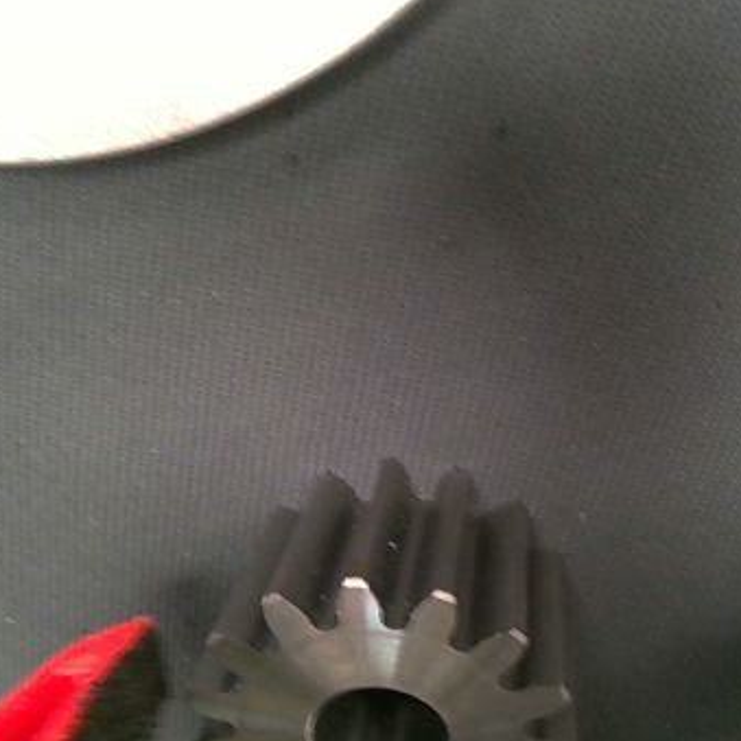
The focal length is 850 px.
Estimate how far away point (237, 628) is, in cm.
8.5
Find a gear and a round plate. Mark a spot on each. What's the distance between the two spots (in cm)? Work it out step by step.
Gear: at (383, 676), depth: about 8.5 cm
Round plate: at (29, 31), depth: about 7.6 cm
Difference across the image: about 6.9 cm
Depth difference = 8.5 - 7.6 = 0.9 cm
Total distance = sqrt(difference across the image^2 + depth difference^2) = sqrt(6.9^2 + 0.9^2) = 7.0 cm
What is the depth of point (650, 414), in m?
0.10
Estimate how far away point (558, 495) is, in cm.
10.3
